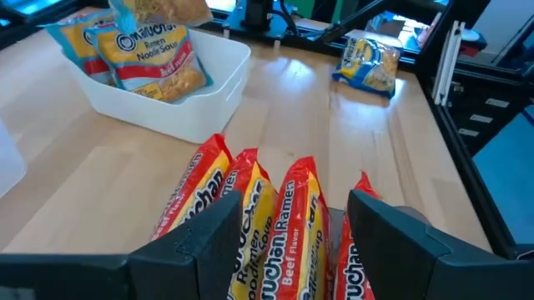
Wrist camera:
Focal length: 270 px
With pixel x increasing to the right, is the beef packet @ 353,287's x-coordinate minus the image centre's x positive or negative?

Positive.

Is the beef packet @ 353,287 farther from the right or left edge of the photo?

Left.

